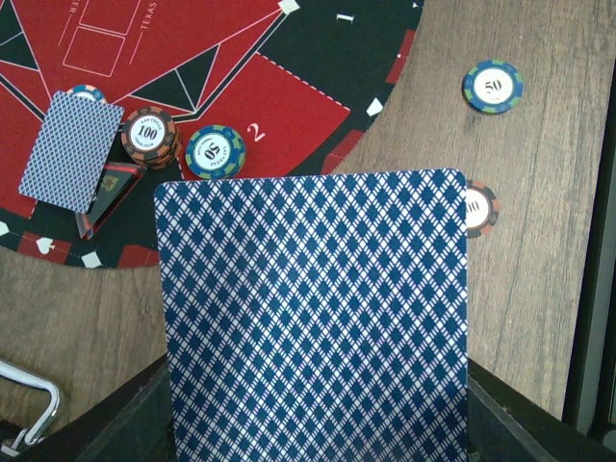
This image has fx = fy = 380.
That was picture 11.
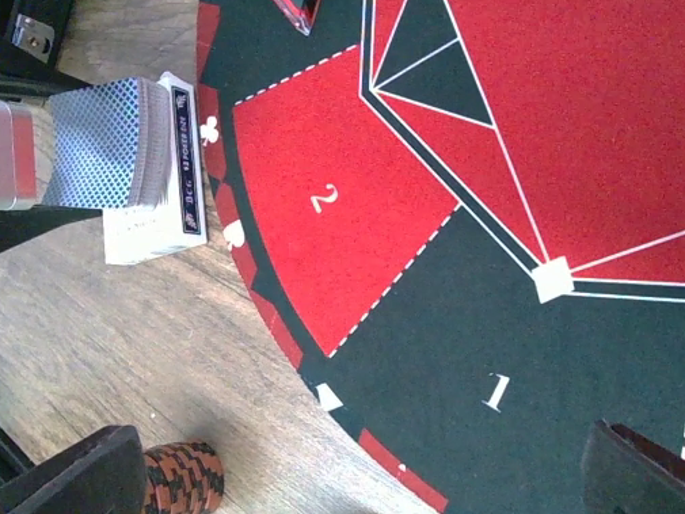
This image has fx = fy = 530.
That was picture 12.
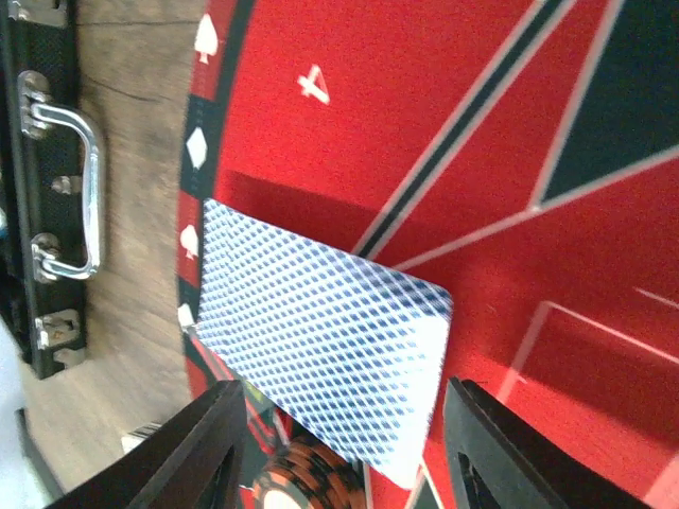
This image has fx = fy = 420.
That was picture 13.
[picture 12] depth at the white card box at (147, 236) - 280 mm
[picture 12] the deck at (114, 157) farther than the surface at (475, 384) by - 61 mm
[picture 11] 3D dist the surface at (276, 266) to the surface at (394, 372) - 31 mm
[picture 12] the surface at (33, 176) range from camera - 211 mm
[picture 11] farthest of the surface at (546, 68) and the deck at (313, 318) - the surface at (546, 68)
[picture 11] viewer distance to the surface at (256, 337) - 75 mm
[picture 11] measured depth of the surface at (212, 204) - 73 mm
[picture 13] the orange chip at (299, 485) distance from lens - 137 mm
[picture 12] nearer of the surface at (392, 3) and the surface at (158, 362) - the surface at (392, 3)
